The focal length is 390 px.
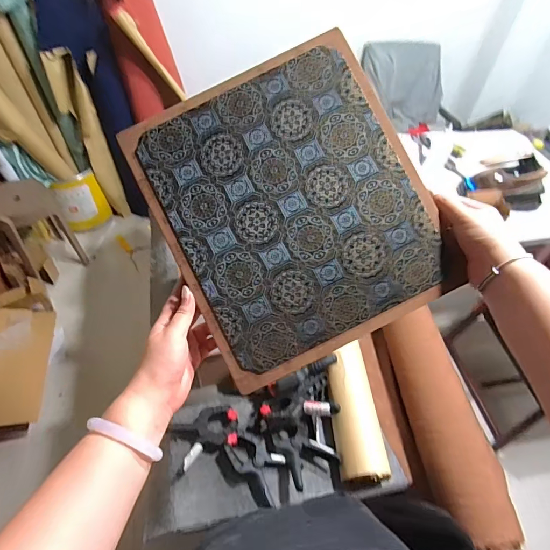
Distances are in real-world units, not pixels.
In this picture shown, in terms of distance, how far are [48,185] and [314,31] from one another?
179.5cm

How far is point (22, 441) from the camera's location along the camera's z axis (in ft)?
5.058

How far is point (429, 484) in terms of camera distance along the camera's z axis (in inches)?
31.97

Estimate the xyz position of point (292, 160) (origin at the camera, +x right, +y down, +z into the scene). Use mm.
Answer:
(22, -142, 480)

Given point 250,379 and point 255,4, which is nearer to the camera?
point 250,379

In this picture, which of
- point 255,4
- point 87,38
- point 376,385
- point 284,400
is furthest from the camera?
point 255,4

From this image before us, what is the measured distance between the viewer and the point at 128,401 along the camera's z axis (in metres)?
0.408

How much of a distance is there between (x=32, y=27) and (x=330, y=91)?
168.4cm

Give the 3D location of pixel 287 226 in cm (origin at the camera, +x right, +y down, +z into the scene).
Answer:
(1.5, -5.9, 47.5)

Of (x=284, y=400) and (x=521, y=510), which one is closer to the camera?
(x=284, y=400)

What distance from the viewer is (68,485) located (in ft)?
1.182

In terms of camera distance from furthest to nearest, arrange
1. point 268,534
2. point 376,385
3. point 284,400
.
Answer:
point 376,385, point 284,400, point 268,534

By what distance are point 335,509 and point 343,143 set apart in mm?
426

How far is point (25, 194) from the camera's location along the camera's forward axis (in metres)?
1.850

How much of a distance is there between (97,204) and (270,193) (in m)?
1.961

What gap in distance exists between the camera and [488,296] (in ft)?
1.459

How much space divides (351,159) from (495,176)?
1265 millimetres

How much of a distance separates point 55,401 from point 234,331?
156.5 centimetres

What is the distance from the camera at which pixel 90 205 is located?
2.130 m

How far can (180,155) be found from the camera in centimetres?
48.3

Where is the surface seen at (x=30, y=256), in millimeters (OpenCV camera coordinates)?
(-1184, -90, 1882)

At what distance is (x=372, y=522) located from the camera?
0.404 m

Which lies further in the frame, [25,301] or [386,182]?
[25,301]
